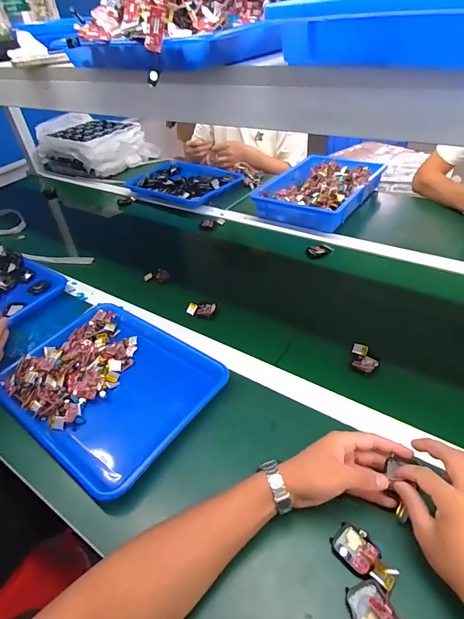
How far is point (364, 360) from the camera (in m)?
0.585
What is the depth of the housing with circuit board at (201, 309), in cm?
73.9
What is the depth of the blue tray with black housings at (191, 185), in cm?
120.2
